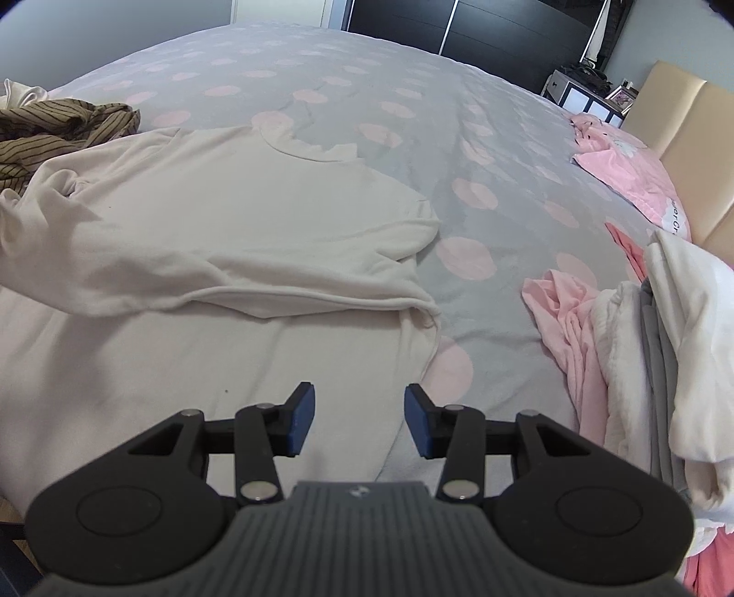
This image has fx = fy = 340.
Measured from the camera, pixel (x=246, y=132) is 42.8 centimetres away.
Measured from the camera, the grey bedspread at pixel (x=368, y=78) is 71.2 centimetres away.
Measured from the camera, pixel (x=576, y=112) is 123.6 centimetres away.
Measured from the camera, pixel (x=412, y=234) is 36.5 centimetres away.
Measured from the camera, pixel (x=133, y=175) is 34.4 centimetres away.
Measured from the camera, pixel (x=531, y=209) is 47.4 centimetres away.
